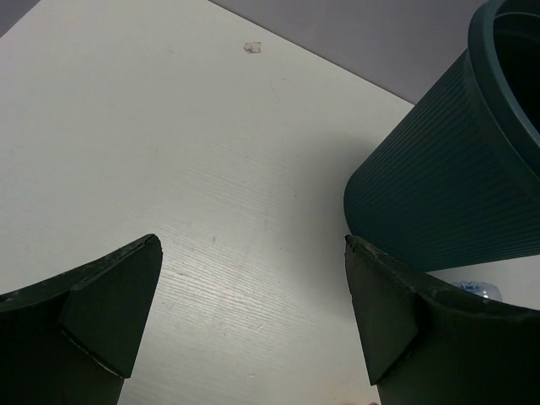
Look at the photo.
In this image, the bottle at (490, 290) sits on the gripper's right.
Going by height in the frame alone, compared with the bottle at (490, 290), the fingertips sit higher.
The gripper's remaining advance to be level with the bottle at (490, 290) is 9.5 cm.
